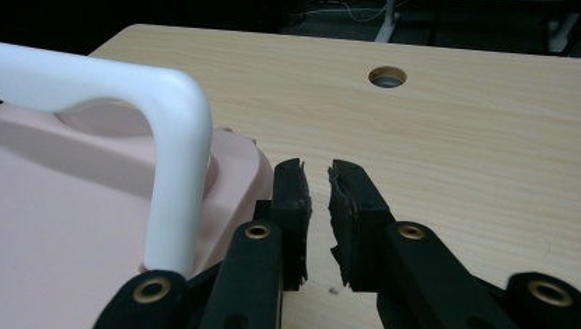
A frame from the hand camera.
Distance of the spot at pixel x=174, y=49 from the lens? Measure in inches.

21.2 inches

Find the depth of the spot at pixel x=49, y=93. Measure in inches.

5.1 inches

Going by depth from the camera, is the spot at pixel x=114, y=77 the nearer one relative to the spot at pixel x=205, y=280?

nope

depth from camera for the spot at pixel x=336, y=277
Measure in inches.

10.0 inches

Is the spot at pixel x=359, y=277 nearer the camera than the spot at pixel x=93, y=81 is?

yep

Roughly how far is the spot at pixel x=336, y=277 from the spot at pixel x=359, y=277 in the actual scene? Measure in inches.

7.4 inches

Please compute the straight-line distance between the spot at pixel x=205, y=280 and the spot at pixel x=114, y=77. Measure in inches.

3.5 inches

